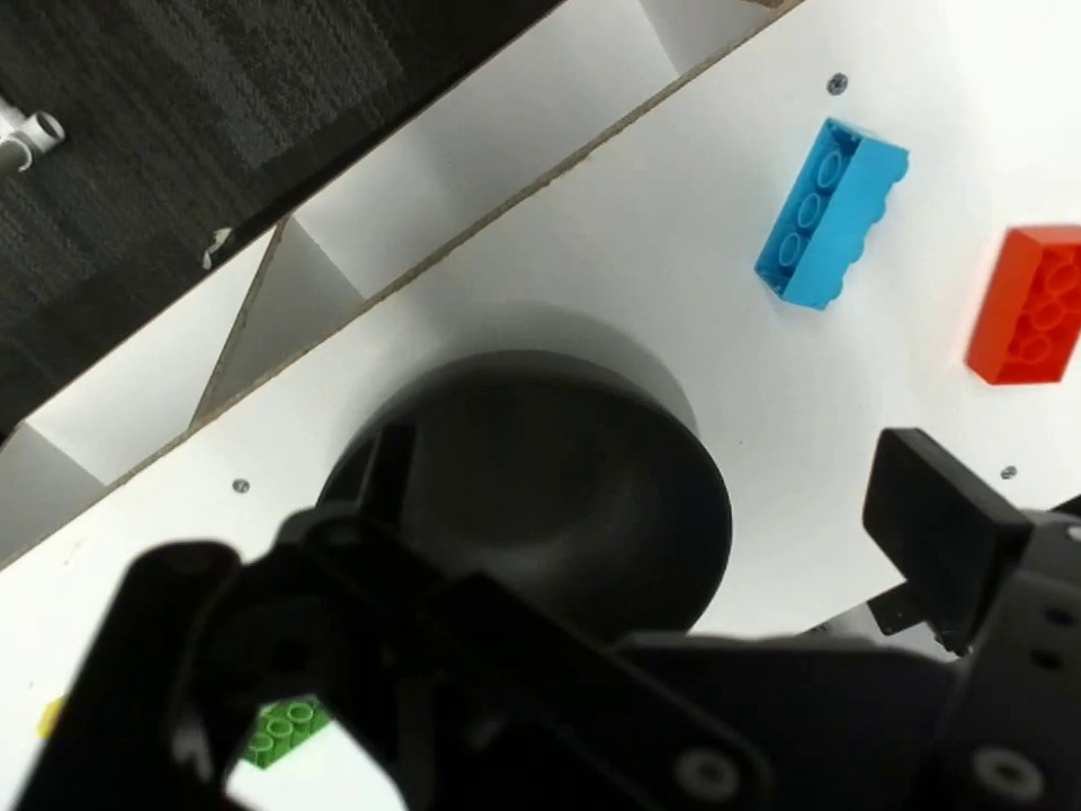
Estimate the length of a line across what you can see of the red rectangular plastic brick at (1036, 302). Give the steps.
Real size ≈ 6.8 cm
Opposite edges: (1004, 383), (1067, 226)
Apparent size = √((1067 − 1004)² + (383 − 226)²) = 169 px
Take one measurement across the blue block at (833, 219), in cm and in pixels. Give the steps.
Real size ≈ 3.3 cm
Opposite edges: (788, 197), (865, 235)
Apparent size = √((865 − 788)² + (235 − 197)²) = 86 px
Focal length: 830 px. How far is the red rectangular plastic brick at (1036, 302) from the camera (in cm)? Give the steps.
Depth = focal length × real size / apparent size = 830 × 6.8 / 169 = 33.4 cm
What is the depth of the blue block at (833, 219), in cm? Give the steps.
Depth = focal length × real size / apparent size = 830 × 3.3 / 86 = 31.8 cm
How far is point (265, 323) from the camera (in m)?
0.50
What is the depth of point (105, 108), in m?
1.07
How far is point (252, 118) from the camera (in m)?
1.09
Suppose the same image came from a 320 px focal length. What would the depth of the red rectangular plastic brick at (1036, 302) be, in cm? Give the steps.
Depth = focal length × real size / apparent size = 320 × 6.8 / 169 = 12.9 cm
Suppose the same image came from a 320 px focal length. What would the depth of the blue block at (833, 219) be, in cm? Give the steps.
Depth = focal length × real size / apparent size = 320 × 3.3 / 86 = 12.3 cm
